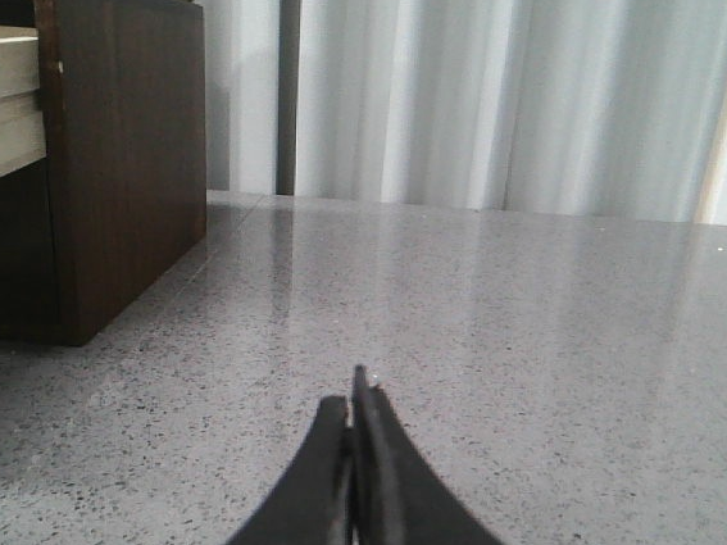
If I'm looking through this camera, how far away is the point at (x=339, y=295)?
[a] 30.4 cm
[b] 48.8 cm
b
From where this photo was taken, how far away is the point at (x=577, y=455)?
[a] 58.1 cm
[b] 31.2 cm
b
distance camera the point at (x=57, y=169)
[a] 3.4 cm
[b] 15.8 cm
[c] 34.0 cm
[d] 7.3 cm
c
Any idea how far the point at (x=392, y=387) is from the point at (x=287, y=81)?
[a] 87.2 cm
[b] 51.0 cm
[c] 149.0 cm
b
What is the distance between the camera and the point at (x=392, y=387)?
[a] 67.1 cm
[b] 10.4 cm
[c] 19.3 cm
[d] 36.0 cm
d
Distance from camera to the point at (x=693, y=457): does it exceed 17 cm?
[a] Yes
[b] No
a
